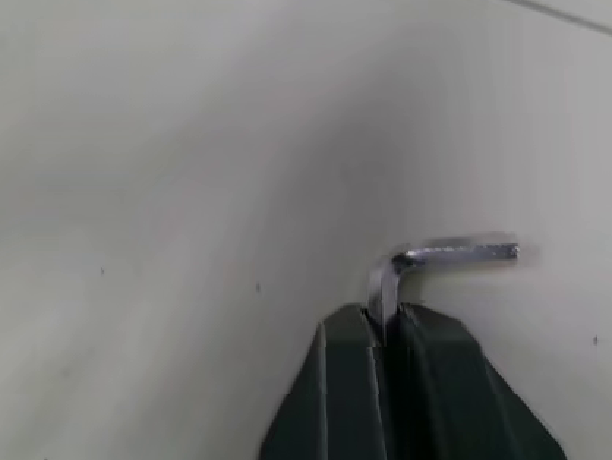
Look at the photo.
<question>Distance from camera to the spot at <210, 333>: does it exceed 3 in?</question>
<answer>yes</answer>
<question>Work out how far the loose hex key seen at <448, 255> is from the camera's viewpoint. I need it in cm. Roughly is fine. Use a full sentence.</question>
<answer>Seen from the camera, the loose hex key seen at <448, 255> lies at a depth of 10 cm.</answer>
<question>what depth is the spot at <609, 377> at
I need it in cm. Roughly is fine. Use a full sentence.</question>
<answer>The distance between the lens and the spot at <609, 377> is 9 cm.</answer>
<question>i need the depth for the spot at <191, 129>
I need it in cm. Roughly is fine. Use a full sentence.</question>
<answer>Measured from the camera, the spot at <191, 129> is 12 cm away.</answer>
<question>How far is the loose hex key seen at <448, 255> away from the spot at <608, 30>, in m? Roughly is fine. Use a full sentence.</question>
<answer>distance from the loose hex key seen at <448, 255> to the spot at <608, 30> is roughly 0.06 m</answer>
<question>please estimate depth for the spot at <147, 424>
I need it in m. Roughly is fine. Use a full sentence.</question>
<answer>The depth of the spot at <147, 424> is 0.09 m.</answer>
